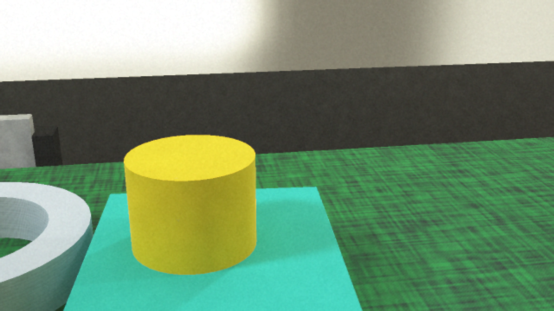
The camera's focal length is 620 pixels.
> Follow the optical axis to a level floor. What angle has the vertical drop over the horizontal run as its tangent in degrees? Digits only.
21
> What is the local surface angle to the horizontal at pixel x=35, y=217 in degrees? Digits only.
90
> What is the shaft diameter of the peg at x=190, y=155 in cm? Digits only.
5.2
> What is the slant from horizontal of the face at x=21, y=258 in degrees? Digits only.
0
